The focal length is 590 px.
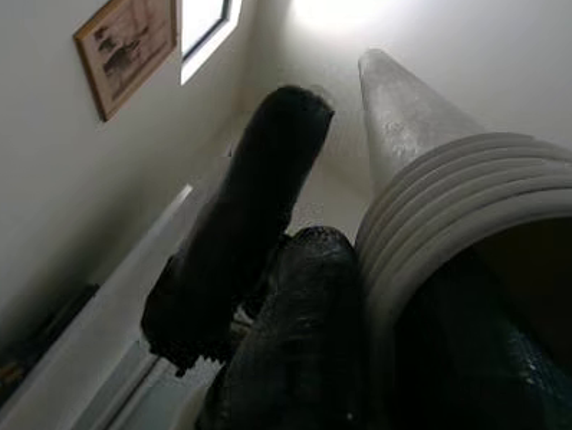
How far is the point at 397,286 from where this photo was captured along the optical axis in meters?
0.07

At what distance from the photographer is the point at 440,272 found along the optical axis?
68 millimetres

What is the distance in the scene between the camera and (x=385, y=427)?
68 millimetres

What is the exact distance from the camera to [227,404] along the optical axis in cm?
6.8

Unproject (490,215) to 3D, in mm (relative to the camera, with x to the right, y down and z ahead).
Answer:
(25, 0, 71)

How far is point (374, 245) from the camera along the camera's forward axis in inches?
3.07

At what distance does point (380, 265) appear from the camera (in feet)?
0.24

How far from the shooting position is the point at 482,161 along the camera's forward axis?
7.9cm

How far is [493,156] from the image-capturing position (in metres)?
0.08

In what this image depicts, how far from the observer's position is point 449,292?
66mm
